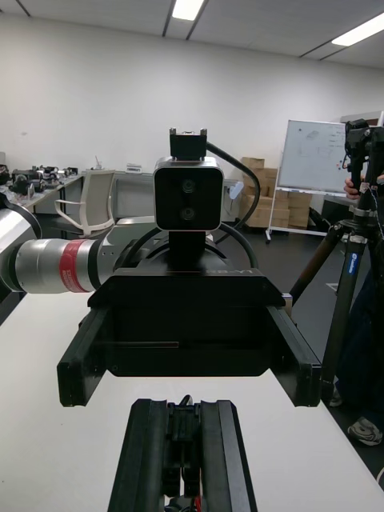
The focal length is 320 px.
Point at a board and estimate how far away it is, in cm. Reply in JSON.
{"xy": [314, 155], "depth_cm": 419.6}
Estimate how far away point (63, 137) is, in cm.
475.3
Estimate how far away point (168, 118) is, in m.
4.832
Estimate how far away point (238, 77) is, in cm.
477.9
